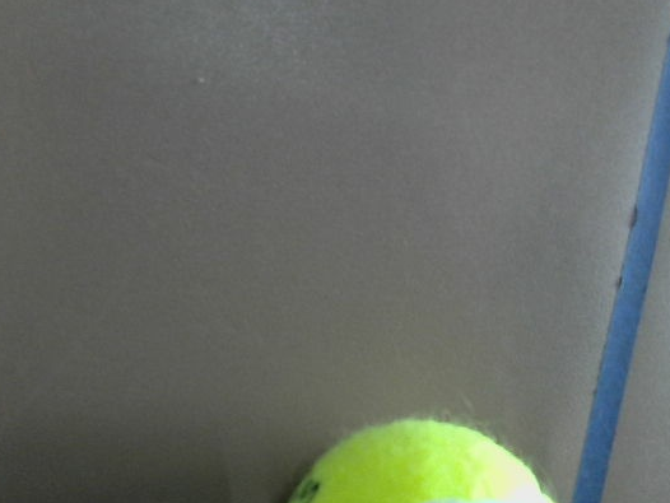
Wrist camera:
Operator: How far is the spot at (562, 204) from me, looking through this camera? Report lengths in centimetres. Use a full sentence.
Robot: The range from the camera to the spot at (562, 204) is 17.2 cm.
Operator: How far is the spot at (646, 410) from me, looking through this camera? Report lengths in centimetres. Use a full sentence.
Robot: The range from the camera to the spot at (646, 410) is 18.1 cm.
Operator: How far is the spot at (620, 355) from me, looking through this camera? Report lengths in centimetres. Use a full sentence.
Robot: The range from the camera to the spot at (620, 355) is 17.8 cm.
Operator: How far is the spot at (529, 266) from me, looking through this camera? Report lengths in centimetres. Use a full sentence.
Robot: The range from the camera to the spot at (529, 266) is 17.0 cm.
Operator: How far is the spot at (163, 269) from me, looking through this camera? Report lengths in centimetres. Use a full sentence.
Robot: The range from the camera to the spot at (163, 269) is 15.0 cm.
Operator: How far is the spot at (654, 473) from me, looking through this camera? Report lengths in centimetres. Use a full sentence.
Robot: The range from the camera to the spot at (654, 473) is 18.2 cm.
